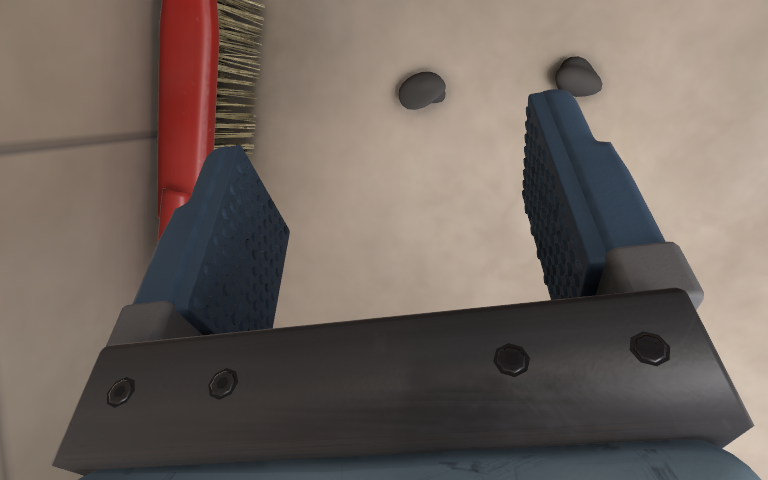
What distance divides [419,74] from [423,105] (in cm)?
2.2

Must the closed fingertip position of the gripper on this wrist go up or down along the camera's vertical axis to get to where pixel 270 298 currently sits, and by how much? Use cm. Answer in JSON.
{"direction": "down", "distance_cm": 3.7}

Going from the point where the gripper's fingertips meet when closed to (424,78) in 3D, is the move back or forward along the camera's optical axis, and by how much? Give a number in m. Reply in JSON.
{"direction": "forward", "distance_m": 0.176}

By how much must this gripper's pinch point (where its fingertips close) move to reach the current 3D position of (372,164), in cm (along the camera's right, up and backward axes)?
(-1.1, 3.8, -21.1)

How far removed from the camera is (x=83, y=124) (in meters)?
0.235

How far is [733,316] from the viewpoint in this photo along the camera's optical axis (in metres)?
0.341

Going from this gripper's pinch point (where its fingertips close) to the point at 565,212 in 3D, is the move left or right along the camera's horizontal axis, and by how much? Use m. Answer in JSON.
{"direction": "right", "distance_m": 0.034}

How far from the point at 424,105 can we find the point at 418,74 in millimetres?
23

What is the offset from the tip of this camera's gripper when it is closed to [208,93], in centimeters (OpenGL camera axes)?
(-11.4, 7.4, -15.3)

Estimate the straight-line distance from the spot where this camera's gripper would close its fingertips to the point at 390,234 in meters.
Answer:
0.226

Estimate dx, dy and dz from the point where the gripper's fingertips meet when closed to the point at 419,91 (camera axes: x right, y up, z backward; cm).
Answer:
(2.3, 8.3, -17.7)

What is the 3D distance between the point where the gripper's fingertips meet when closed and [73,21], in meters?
0.196

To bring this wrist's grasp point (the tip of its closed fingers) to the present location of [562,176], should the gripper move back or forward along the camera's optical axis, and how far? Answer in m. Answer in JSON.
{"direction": "back", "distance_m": 0.040}

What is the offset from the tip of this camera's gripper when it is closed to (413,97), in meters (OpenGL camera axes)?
(0.019, 0.079, -0.178)

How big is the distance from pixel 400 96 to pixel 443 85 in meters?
0.031

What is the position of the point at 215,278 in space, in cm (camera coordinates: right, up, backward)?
(-3.8, -0.9, -10.0)

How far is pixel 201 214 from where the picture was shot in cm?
10.5

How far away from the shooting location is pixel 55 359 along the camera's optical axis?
0.247 meters

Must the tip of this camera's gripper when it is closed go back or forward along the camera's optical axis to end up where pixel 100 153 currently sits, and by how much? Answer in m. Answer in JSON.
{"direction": "forward", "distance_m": 0.121}

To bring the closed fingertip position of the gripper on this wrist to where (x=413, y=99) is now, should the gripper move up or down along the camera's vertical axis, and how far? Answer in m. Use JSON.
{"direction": "up", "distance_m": 0.078}
